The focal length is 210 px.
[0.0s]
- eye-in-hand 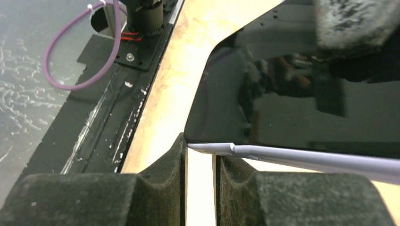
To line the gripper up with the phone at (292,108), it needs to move 3 cm to the right.
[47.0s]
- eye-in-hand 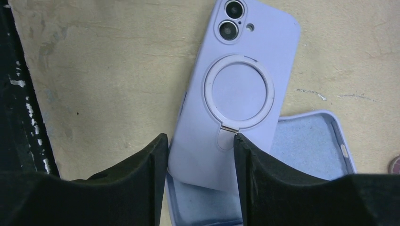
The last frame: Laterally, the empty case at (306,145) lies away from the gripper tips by 9 cm to the right.
